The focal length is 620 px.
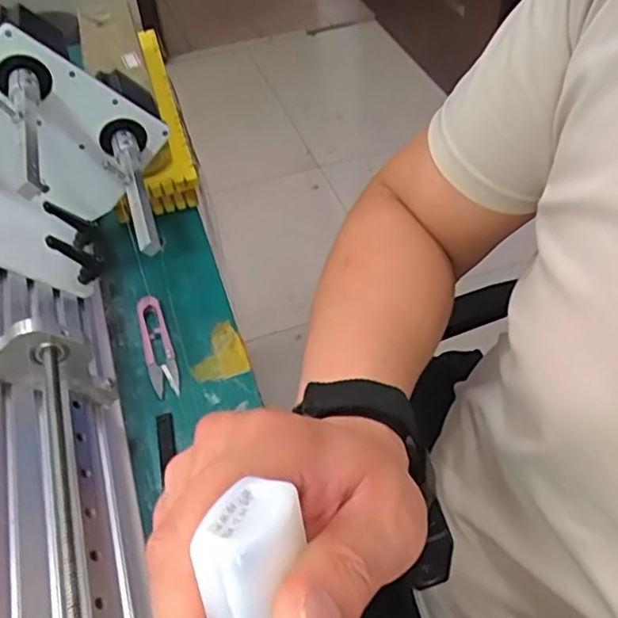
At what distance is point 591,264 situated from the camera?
0.255 m

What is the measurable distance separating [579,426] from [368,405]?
0.088 metres

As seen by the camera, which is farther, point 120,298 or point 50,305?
point 120,298

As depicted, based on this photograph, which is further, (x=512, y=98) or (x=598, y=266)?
(x=512, y=98)

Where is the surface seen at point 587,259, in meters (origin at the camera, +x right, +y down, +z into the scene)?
(0.116, -0.021, 0.259)

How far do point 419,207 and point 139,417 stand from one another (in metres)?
0.250

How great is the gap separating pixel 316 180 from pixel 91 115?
115.2 cm

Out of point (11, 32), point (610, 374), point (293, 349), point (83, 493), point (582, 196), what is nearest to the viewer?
point (610, 374)

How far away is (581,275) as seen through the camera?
0.261 m

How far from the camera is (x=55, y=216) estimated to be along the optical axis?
0.478 m

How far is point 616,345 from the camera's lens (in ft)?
0.771

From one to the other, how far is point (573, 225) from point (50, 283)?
362mm

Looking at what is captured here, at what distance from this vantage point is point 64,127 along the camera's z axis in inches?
18.63

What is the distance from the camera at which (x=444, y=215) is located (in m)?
0.387

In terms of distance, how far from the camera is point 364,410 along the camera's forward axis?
27.5 centimetres

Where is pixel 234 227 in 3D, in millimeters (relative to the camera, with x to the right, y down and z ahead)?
(-167, -183, 1399)

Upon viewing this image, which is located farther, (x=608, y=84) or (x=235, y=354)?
(x=235, y=354)

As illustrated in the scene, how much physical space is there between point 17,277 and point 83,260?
4.7 cm

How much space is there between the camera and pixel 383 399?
28.3cm

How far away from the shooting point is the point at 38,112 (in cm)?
45.0

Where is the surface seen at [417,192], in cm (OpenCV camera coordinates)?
(6.8, -7.3, 39.0)

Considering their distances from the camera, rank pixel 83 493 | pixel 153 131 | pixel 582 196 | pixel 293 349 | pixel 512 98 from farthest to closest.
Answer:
pixel 293 349, pixel 153 131, pixel 83 493, pixel 512 98, pixel 582 196

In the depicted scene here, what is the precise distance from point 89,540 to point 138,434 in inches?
4.94
